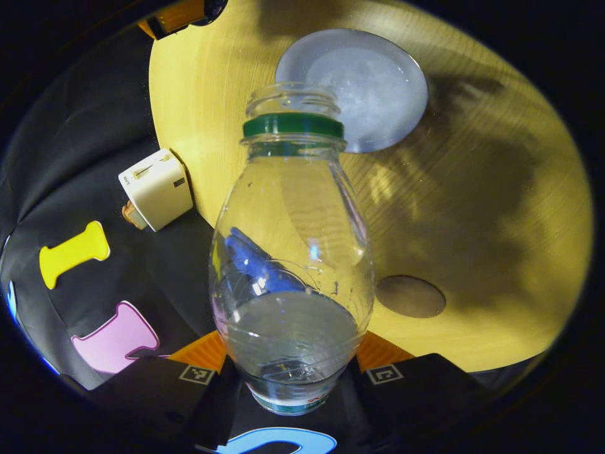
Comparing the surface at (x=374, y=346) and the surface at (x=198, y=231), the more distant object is the surface at (x=198, y=231).
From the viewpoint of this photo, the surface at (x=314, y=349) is 2.8 in away.
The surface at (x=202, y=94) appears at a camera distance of 7.6 in.
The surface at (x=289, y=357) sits 2.7 in from the camera.
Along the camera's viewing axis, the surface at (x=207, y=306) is 15.5 in out.
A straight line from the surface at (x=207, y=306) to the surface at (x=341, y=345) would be 16.6 in long.
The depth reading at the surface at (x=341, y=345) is 2.9 in.
